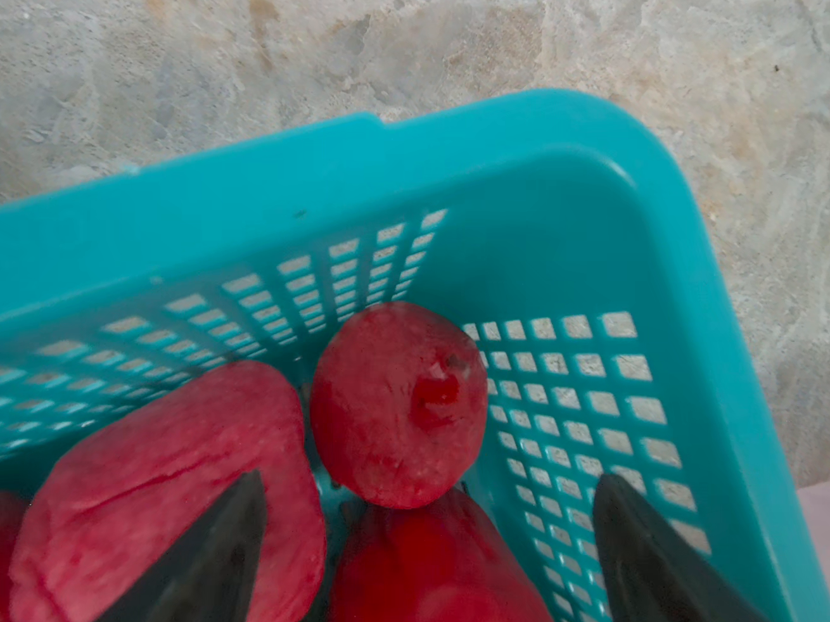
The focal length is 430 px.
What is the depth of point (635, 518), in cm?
7.7
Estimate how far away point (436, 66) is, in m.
0.200
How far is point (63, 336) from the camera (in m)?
0.072
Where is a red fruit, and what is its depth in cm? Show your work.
Position in the image: (399, 380)
Edges: (312, 389), (485, 421)
Size in pixels = √((485 - 312)² + (421 - 389)²) = 176 px
Physical size ≈ 5.4 cm
Depth = focal length · physical size / size in pixels = 430 · 5.4 / 176 = 13.2 cm
